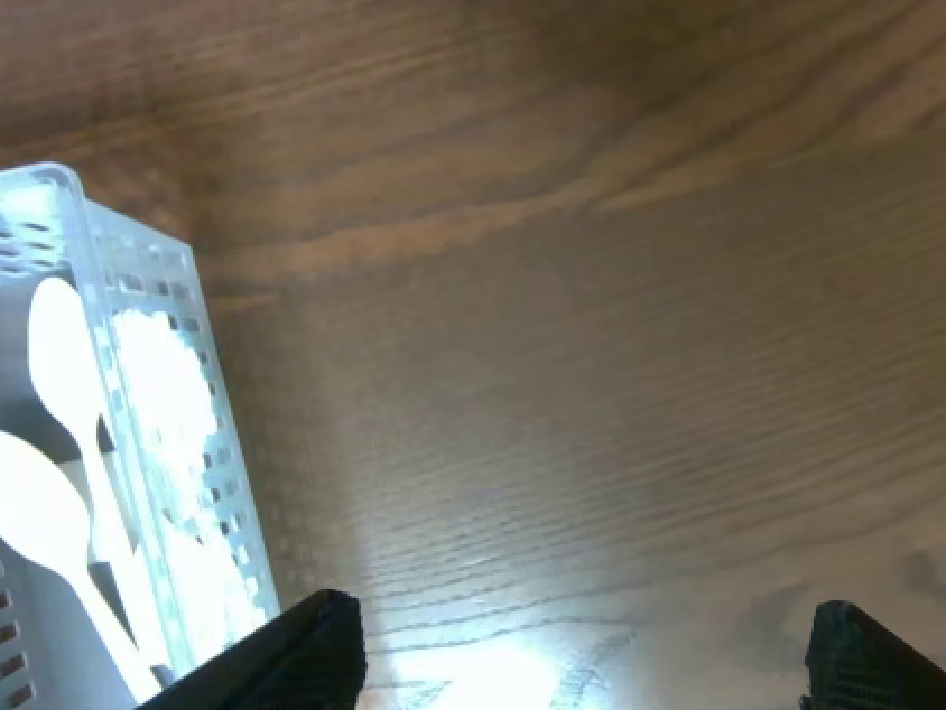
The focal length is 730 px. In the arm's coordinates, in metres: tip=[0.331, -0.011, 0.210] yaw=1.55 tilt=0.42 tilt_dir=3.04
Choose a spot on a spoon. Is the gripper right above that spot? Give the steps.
Spoon: pixel (28, 498)
Spot straight below the gripper: (564, 460)
Offset right in the picture ≈ -0.218 m
Offset up in the picture ≈ -0.015 m
Picture right, in the arm's axes = (cos(yaw), sin(yaw)) = (cos(1.55), sin(1.55)) = (0.021, 1.000)
Picture up, in the arm's axes = (-sin(yaw), cos(yaw)) = (-1.000, 0.021)
Move = offset right * picture right + offset up * picture up = -0.218 * (0.021, 1.000) + (-0.015) * (-1.000, 0.021) = (0.010, -0.218) m
Goal = tip + move = (0.331, -0.011) + (0.010, -0.218) = (0.341, -0.229) m
Distance to move = sqrt(0.010^2 + (-0.218)^2) = 0.218 m
Lined up (within 0.02 m)? 0.218 >= 0.02, so no
